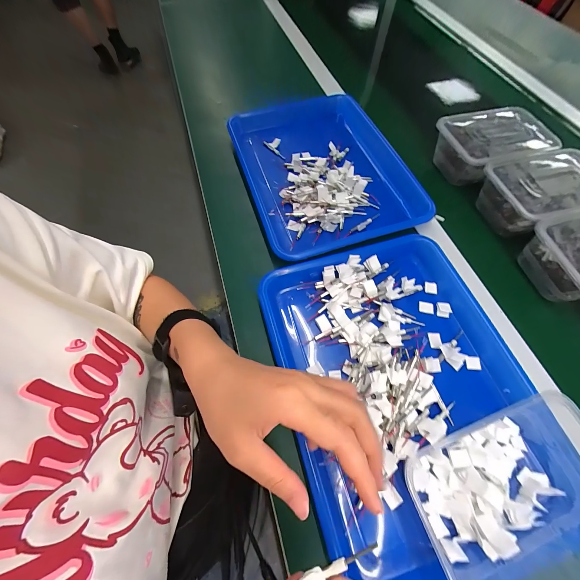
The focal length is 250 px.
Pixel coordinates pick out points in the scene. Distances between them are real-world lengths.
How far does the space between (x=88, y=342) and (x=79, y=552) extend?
129 millimetres

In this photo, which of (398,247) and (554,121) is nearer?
(398,247)

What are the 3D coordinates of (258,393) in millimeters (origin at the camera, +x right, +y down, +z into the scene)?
(-21, 70, 172)

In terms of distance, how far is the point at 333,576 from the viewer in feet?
0.465

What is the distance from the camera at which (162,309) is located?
301 millimetres

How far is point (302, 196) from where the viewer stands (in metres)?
0.392

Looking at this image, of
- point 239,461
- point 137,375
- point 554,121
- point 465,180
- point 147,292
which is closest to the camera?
point 239,461

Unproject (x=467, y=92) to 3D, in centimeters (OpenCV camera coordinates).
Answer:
(100.1, -111.4, 143.7)

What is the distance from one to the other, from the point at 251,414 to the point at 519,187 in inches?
18.43

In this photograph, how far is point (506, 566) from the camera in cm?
20.4

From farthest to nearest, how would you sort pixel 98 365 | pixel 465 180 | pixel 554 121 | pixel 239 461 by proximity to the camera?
pixel 554 121, pixel 465 180, pixel 98 365, pixel 239 461

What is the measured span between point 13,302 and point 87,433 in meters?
0.099

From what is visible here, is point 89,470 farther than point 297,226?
No

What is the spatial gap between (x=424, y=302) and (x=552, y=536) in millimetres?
229

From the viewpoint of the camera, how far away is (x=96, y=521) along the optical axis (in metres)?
0.170

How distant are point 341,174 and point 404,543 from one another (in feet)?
1.491

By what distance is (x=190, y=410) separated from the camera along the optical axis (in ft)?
0.867

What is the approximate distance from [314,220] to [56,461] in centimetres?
35.4

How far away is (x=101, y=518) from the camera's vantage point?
0.566ft

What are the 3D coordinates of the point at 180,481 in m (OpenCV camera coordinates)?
(-0.120, 0.210, 0.278)

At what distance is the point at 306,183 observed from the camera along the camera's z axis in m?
0.408

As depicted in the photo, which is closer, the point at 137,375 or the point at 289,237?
the point at 137,375

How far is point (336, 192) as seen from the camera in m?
0.393
